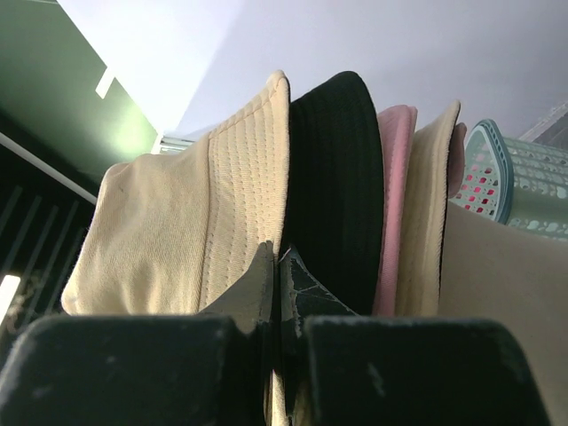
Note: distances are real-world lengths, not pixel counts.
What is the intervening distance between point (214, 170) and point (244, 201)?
0.030 m

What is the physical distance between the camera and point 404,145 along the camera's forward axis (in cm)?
14.4

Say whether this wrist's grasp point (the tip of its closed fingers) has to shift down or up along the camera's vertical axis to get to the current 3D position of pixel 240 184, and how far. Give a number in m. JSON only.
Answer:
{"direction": "up", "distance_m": 0.031}

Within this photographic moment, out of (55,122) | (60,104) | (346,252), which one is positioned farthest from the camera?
(55,122)

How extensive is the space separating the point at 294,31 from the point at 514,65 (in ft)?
1.163

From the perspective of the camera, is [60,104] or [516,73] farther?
[60,104]

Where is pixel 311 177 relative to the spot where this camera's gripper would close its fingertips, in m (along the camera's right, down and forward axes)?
(0.014, -0.033, 0.004)

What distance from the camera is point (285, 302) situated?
0.088 metres

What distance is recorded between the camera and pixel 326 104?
16.2cm

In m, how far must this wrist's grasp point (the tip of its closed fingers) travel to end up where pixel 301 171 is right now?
0.038

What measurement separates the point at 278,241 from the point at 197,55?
2.174 feet

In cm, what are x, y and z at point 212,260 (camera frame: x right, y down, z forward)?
(-3.4, 2.2, 16.6)

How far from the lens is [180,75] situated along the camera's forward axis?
76.6 centimetres

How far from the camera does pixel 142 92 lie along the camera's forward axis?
867 millimetres

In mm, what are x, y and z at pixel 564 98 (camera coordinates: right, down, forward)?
(475, -195, 582)

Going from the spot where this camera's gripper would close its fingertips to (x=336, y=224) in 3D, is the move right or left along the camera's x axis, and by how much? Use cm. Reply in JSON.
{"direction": "right", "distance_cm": 2.4}

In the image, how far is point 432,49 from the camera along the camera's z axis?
1.795 ft

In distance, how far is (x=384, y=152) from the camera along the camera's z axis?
0.490ft

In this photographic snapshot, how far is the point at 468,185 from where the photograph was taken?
614 millimetres

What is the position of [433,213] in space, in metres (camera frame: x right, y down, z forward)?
(0.058, 0.000, 0.135)

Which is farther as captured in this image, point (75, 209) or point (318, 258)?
point (75, 209)

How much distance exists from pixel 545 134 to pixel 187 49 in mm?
701

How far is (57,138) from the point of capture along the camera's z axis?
1602 mm

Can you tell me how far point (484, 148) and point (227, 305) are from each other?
579 mm

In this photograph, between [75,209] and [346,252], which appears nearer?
[346,252]

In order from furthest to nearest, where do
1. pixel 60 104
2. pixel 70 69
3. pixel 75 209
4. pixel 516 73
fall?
pixel 75 209 → pixel 60 104 → pixel 70 69 → pixel 516 73

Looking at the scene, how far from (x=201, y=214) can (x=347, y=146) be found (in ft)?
0.262
